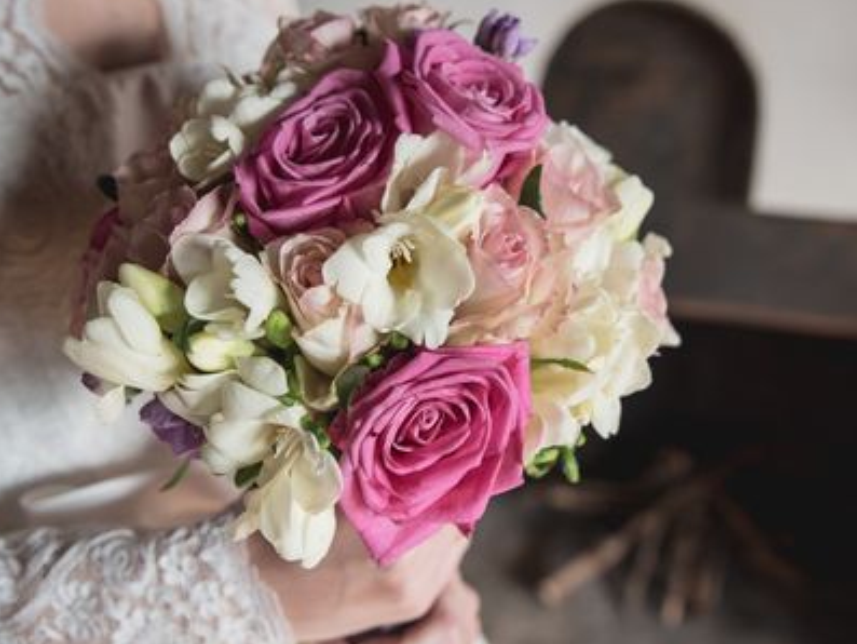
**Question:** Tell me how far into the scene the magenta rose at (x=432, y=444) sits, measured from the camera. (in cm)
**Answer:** 33.6

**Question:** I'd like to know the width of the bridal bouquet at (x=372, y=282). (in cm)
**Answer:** 22.7

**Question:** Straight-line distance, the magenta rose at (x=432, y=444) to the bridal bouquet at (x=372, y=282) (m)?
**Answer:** 0.062

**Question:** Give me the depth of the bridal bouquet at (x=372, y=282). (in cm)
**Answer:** 33.1

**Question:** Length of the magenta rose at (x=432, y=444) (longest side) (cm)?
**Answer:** 9.0

